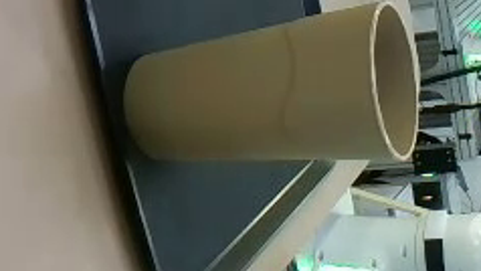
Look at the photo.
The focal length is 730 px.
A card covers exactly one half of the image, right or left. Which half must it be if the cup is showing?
left

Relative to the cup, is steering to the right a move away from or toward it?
toward

